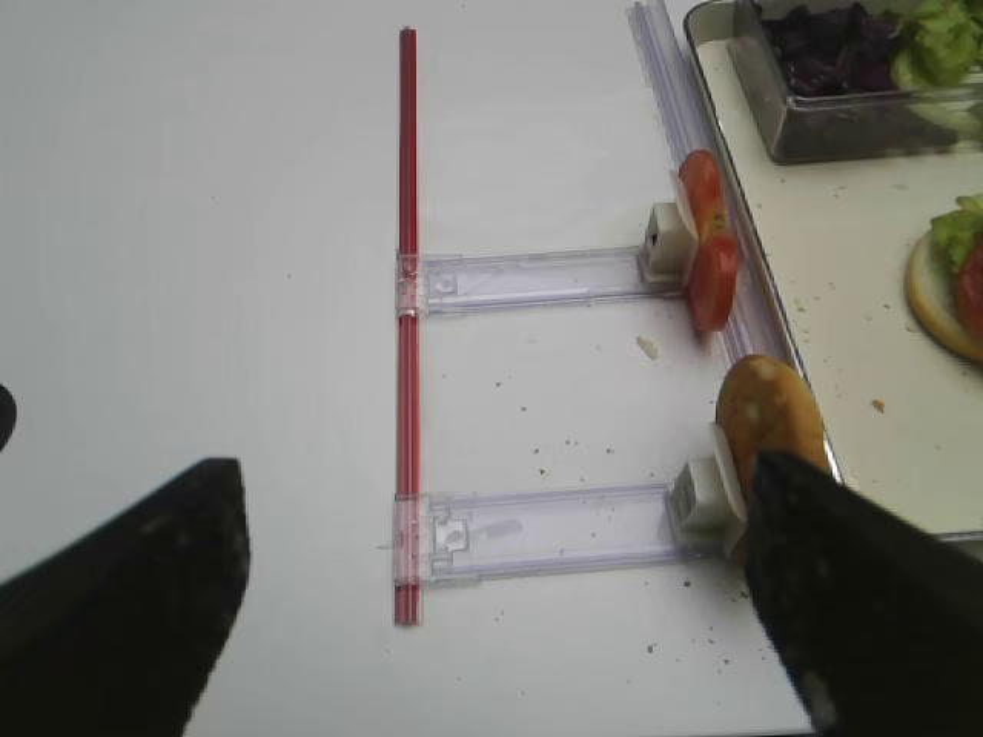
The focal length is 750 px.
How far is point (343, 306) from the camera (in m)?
0.404
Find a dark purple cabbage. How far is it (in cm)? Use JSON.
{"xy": [834, 52], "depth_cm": 47.3}
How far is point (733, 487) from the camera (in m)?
0.288
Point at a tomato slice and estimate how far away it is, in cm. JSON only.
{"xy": [711, 284], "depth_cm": 35.0}
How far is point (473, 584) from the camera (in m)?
0.321
